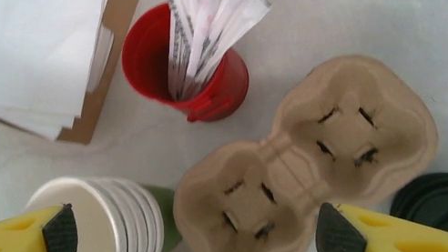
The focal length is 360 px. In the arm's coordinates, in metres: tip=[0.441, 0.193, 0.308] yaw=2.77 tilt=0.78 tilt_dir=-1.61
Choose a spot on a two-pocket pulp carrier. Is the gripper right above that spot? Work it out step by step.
Two-pocket pulp carrier: pixel (303, 160)
Where the gripper would land: (277, 198)
Error right in the picture ≈ 0.024 m
Error up in the picture ≈ 0.030 m
Picture right, in the arm's axes = (cos(yaw), sin(yaw)) = (cos(2.77), sin(2.77)) = (-0.932, 0.363)
Picture up, in the arm's axes = (-sin(yaw), cos(yaw)) = (-0.363, -0.932)
Move = error right × picture right + error up × picture up = 0.024 × (-0.932, 0.363) + 0.030 × (-0.363, -0.932) = (-0.033, -0.019) m
New position = tip + move = (0.441, 0.193) + (-0.033, -0.019) = (0.408, 0.174) m
Length of the move = √((-0.033)² + (-0.019)²) = 0.038 m
Lined up (within 0.02 m)? 0.038 ≥ 0.02, so no
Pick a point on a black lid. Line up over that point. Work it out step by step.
Black lid: pixel (445, 196)
Where the gripper would land: (277, 198)
Error right in the picture ≈ 0.124 m
Error up in the picture ≈ 0.001 m
Picture right, in the arm's axes = (cos(yaw), sin(yaw)) = (cos(2.77), sin(2.77)) = (-0.932, 0.363)
Picture up, in the arm's axes = (-sin(yaw), cos(yaw)) = (-0.363, -0.932)
Move = error right × picture right + error up × picture up = 0.124 × (-0.932, 0.363) + 0.001 × (-0.363, -0.932) = (-0.116, 0.044) m
New position = tip + move = (0.441, 0.193) + (-0.116, 0.044) = (0.325, 0.237) m
Length of the move = √((-0.116)² + 0.044²) = 0.124 m
Lined up before moving (within 0.02 m)? 0.124 ≥ 0.02, so no
